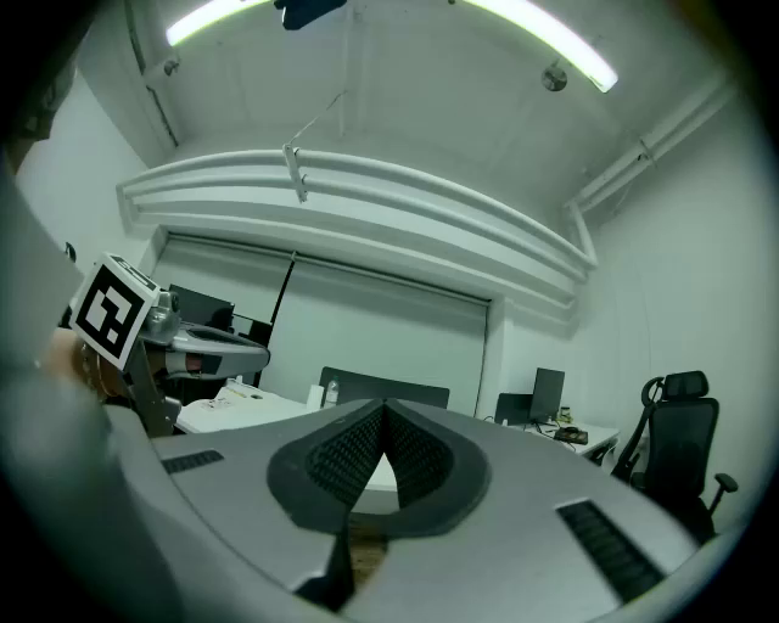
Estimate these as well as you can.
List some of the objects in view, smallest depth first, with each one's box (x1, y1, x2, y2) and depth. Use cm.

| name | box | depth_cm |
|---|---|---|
| white pipe | [297, 150, 596, 269] | 83.1 |
| clear plastic bottle | [324, 376, 340, 409] | 93.1 |
| black computer monitor | [320, 366, 450, 409] | 102.2 |
| black computer monitor | [529, 367, 565, 422] | 107.4 |
| white roller blind | [260, 263, 487, 415] | 134.1 |

